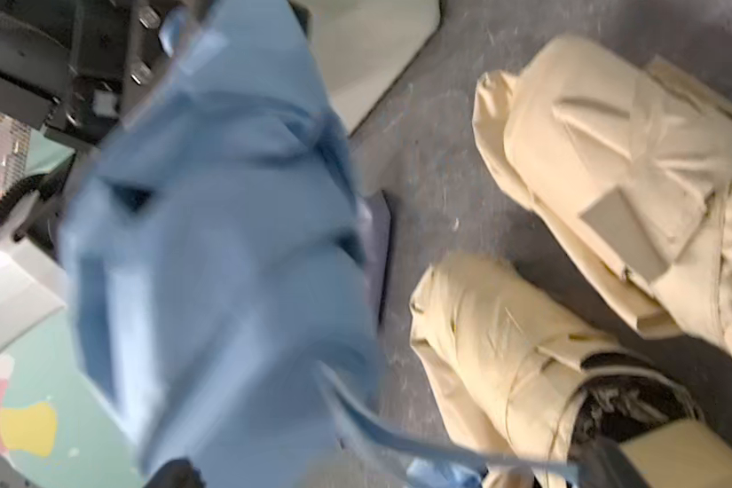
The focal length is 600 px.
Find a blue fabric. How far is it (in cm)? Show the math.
Pixel: (211, 247)
Edges: (65, 267), (356, 220)
Size in the image = sqrt((356 - 65)^2 + (267 - 220)^2) = 295 px
True size ≈ 6.1 cm
Depth = focal length * true size / size in the image = 600 * 6.1 / 295 = 12.4 cm
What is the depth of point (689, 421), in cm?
20.3
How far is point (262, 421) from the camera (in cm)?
10.6
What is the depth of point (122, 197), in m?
0.126
